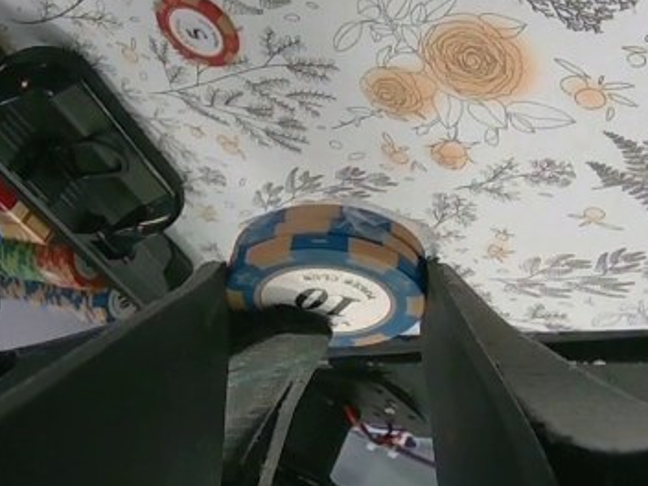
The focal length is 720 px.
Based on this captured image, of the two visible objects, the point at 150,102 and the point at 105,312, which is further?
the point at 105,312

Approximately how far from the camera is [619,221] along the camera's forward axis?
0.983 feet

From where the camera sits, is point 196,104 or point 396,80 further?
point 196,104

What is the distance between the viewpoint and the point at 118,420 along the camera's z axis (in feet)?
0.295

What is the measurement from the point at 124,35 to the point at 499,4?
0.612 feet

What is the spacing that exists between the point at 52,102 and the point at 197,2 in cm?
12.1

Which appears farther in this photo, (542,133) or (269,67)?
(269,67)

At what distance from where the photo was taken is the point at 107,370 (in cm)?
8.7

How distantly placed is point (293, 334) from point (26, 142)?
1.017 ft

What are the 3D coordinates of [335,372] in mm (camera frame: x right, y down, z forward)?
(10, 102, 581)

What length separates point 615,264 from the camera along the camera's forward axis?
1.066 feet

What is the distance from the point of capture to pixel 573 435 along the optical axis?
0.211ft

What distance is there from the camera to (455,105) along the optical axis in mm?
283

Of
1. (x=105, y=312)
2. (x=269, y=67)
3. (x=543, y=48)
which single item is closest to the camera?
(x=543, y=48)

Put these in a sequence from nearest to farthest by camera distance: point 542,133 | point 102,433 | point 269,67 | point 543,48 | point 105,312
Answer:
point 102,433 < point 543,48 < point 542,133 < point 269,67 < point 105,312

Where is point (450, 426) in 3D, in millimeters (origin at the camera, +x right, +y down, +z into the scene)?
(20, 29, 116)

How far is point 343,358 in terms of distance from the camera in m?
0.565

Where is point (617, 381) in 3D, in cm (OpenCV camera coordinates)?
(16.6, 7.8, 41.0)

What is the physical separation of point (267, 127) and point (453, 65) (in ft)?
0.380

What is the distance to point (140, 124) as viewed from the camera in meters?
0.402

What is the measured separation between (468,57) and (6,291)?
0.444 meters

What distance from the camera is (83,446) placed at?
0.080 meters

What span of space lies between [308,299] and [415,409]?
452mm
